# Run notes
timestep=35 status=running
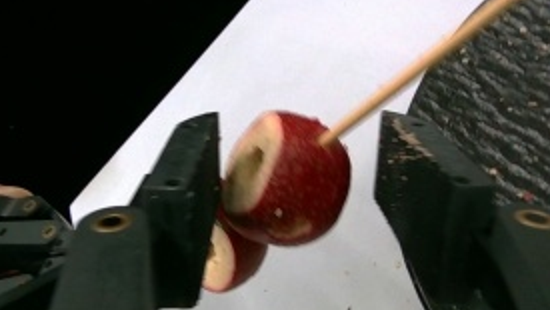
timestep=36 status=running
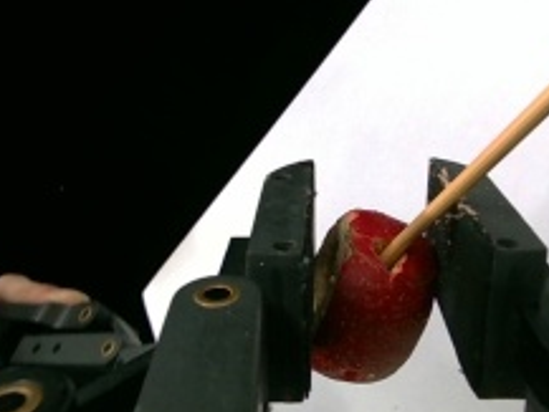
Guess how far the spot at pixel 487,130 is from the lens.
261 mm.
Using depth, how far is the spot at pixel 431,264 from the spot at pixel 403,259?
6 mm.
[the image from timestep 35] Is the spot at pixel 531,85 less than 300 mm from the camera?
Yes.
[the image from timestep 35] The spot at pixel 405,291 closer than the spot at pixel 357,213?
Yes.
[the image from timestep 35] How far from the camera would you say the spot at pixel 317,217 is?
91 mm.
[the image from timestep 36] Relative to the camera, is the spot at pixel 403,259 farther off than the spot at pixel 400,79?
No.
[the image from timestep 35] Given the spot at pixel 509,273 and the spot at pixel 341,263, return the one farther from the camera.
The spot at pixel 341,263.
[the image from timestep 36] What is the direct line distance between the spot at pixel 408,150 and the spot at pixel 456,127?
33 mm.
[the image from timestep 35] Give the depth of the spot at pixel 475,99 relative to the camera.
174 mm.
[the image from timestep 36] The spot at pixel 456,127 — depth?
281 mm.
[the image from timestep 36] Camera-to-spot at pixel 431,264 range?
93 mm.
